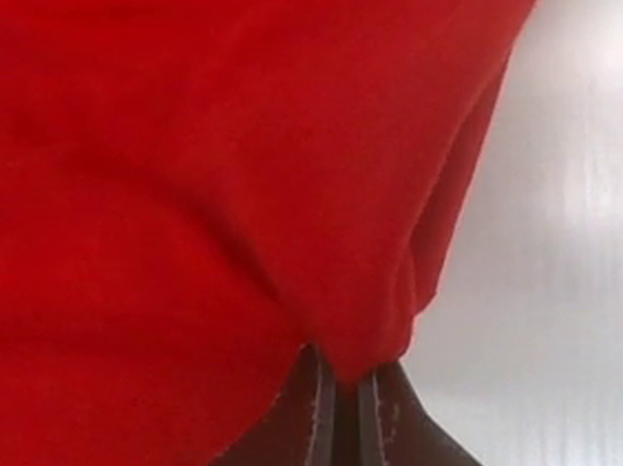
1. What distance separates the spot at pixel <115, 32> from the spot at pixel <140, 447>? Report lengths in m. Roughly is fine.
About 0.12 metres.
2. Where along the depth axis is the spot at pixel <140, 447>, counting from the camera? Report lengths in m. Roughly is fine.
About 0.17 metres.
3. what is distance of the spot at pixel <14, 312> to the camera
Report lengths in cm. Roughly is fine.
About 18 centimetres.
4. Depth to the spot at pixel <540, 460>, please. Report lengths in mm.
About 245 millimetres.
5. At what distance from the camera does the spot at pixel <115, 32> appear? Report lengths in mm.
About 235 millimetres.
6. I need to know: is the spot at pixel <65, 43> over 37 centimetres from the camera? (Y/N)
N.
